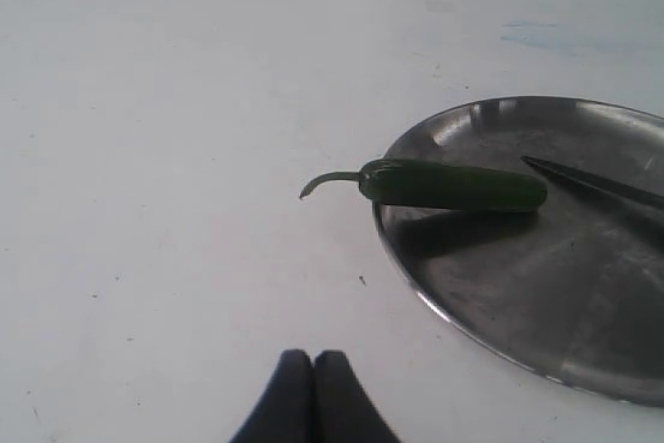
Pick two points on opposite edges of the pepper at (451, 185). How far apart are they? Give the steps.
True size ~ 13.2 cm
Opposite edges: (320, 176), (546, 193)
Apparent size = sqrt((546 - 320)**2 + (193 - 176)**2) = 227 px
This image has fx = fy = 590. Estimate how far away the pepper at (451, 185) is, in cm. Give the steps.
Depth = focal length * true size / apparent size = 590 * 13.2 / 227 = 34.3 cm
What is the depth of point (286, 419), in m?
0.088
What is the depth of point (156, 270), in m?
0.308
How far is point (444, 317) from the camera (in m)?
0.277
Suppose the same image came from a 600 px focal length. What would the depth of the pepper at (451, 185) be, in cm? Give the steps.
Depth = focal length * true size / apparent size = 600 * 13.2 / 227 = 34.9 cm
